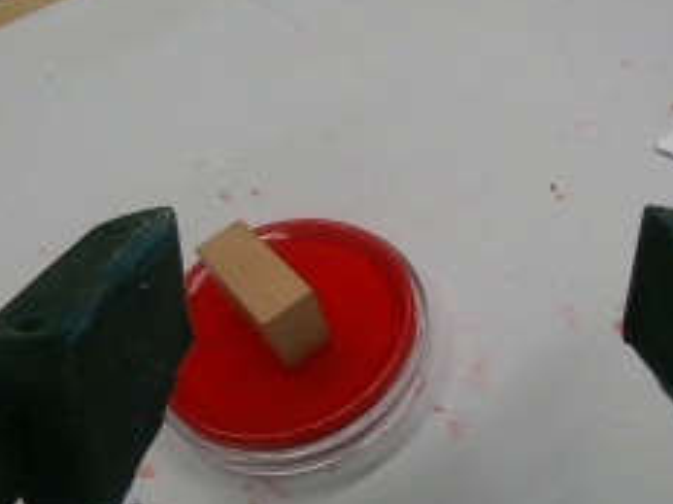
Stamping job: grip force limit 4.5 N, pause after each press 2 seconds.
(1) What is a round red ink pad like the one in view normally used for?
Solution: Inking stamps
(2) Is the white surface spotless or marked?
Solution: Marked with small spots
(3) Taking 0.2 m as the threshold, is the spot at pixel (x=74, y=53) beyond it from the camera?
Solution: yes
(4) Determine whether the spot at pixel (x=435, y=487) or the spot at pixel (x=13, y=260) is closer to the camera. Tell me briefly.
Solution: The spot at pixel (x=435, y=487).
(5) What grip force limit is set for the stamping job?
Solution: 4.5 N
(6) Is the spot at pixel (x=356, y=50) more in the foreground than the round red ink-filled dish near (x=359, y=377)?
Solution: no
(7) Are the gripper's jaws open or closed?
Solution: Open
